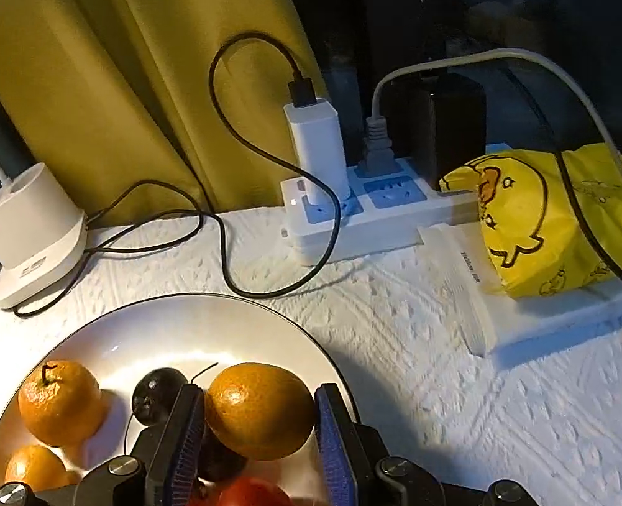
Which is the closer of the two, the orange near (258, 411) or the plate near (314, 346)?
Looks like the orange.

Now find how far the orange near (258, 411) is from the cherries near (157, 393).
Estimated: 0.062m.

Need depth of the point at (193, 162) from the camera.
0.284m from the camera.

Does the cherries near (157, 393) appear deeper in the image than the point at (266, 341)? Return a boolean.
False

